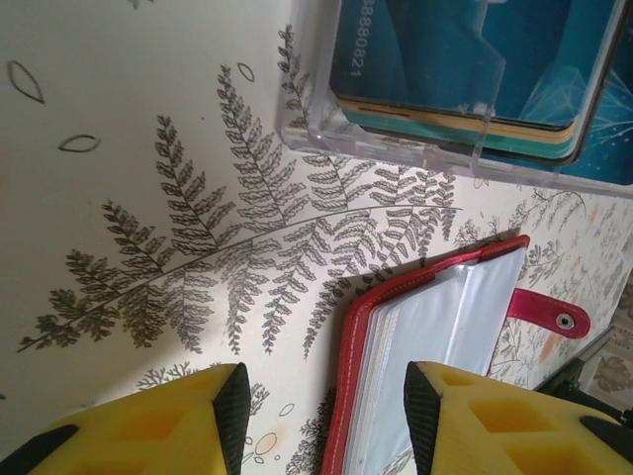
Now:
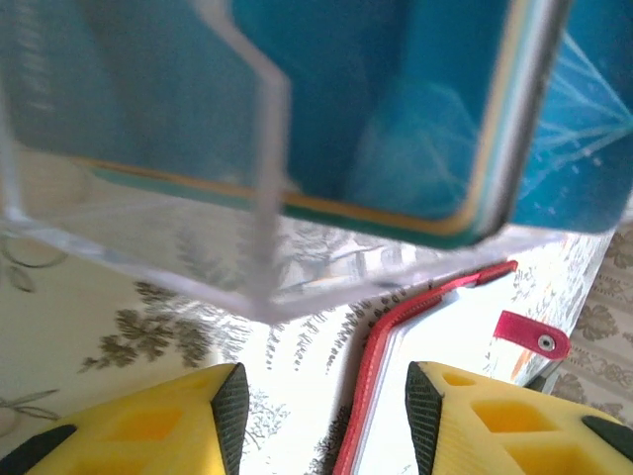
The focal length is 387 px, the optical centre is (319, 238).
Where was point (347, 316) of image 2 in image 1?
[322, 295]
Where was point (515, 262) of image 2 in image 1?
[527, 237]
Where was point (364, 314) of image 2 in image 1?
[343, 293]
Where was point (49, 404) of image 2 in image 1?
out of view
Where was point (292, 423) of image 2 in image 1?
[272, 404]
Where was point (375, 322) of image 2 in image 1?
[354, 301]
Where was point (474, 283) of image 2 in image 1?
[475, 260]
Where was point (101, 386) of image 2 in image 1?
[44, 365]
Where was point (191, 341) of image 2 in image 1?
[140, 321]
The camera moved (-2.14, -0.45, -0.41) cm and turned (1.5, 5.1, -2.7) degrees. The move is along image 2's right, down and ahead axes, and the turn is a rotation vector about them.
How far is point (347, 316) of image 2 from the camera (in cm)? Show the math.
Same point in image 1: (322, 295)
Lens distortion: small
Corrected for the turn = (322, 295) rotated by (-1.5, -5.1, 2.7) degrees = (284, 305)
Shift in x = 284 - 347 = -63 px
Pixels from centre = 284 - 319 = -35 px
Depth = (focal length * move right - pixels from centre * move ahead) / shift = (387 * (-2.14) - (-35) * (-0.41)) / (-63) = (-828.18 - 14.35) / (-63) = -842.53 / (-63) = 13.4 cm
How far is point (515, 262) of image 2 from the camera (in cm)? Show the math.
Same point in image 1: (527, 237)
Lens distortion: small
Corrected for the turn = (527, 237) rotated by (-1.5, -5.1, 2.7) degrees = (484, 256)
Shift in x = 484 - 515 = -31 px
Pixels from centre = 484 - 319 = 165 px
Depth = (focal length * move right - pixels from centre * move ahead) / shift = (387 * (-2.14) - 165 * (-0.41)) / (-31) = (-828.18 - (-67.65)) / (-31) = -760.53 / (-31) = 24.5 cm
